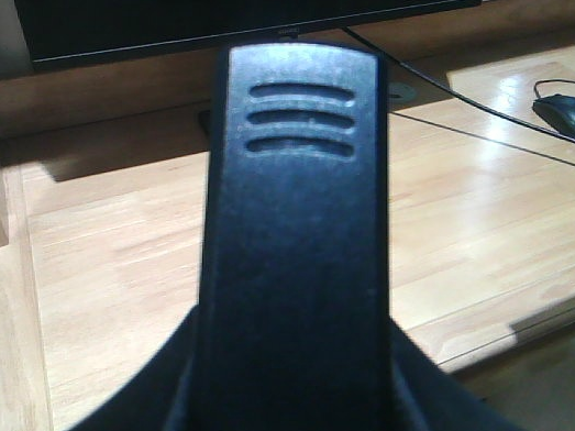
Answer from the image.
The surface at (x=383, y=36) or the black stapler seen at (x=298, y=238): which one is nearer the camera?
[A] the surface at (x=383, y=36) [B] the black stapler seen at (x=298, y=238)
B
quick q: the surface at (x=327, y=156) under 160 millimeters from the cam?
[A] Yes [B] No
A
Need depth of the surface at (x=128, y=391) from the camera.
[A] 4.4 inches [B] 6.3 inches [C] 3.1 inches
C
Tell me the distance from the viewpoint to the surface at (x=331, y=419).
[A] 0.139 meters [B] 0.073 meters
B
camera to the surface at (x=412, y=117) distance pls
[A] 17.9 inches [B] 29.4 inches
B
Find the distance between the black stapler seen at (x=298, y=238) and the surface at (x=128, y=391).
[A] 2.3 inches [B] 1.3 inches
B
